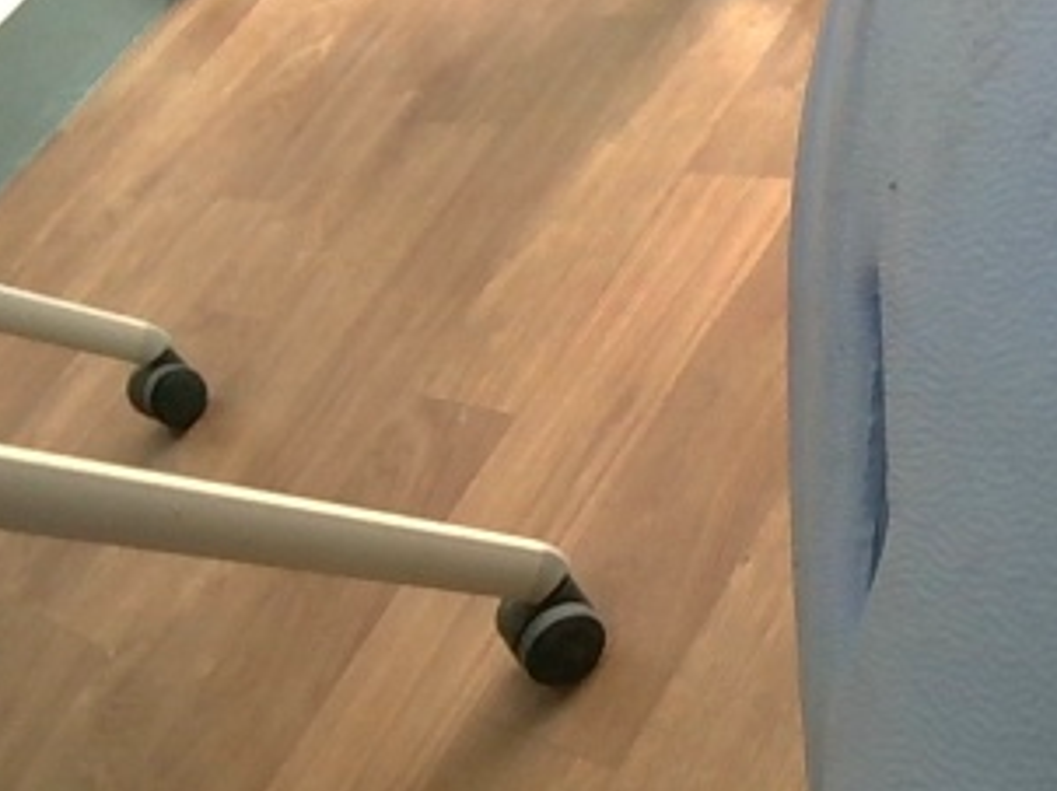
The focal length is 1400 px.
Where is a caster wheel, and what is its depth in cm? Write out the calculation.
Location: (551, 635)
Edges: (519, 656), (592, 607)
Size in the image = √((592 − 519)² + (656 − 607)²) = 88 px
Actual size ≈ 4.5 cm
Depth = focal length × actual size / size in the image = 1400 × 4.5 / 88 = 71.6 cm
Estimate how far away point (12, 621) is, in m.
1.027
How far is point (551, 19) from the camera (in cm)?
115.8
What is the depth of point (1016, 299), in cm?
7.5
